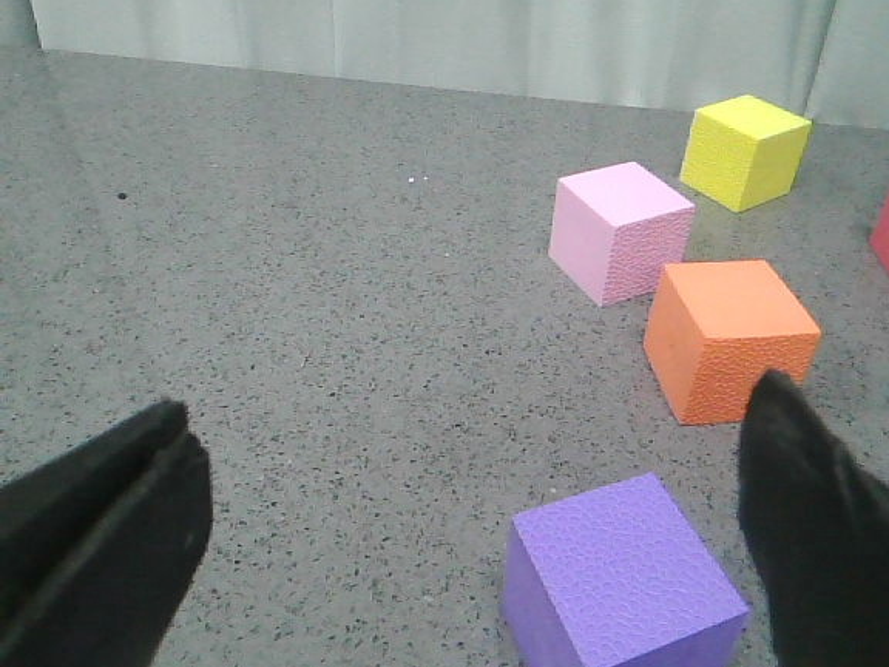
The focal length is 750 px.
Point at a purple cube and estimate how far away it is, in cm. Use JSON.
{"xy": [625, 595], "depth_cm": 24.9}
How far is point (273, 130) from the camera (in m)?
0.638
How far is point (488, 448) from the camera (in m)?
0.372
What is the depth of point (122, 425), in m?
0.083
